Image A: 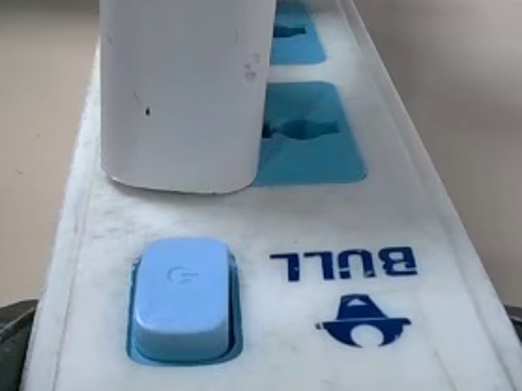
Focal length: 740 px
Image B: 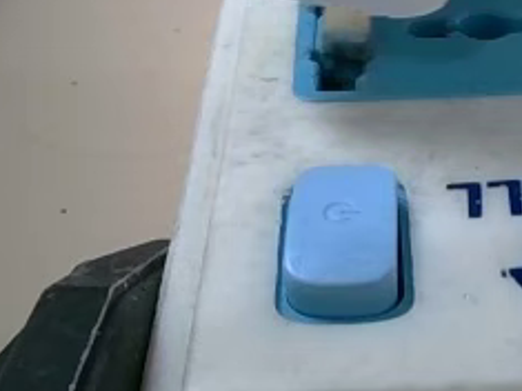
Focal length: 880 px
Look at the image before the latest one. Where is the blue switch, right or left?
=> Left.
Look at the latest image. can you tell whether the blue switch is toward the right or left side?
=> Right.
